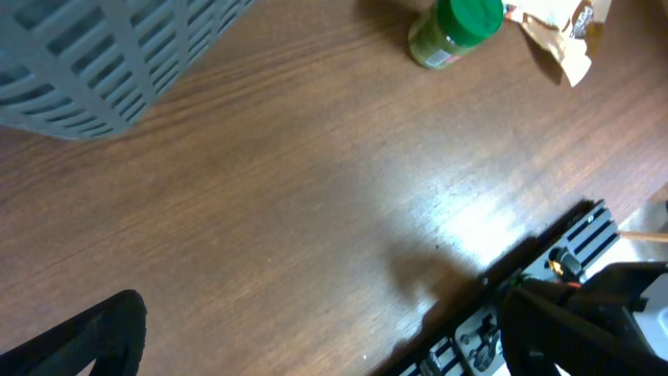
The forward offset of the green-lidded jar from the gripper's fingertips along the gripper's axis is 295 mm.
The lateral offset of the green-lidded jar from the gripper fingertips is 123 mm right.
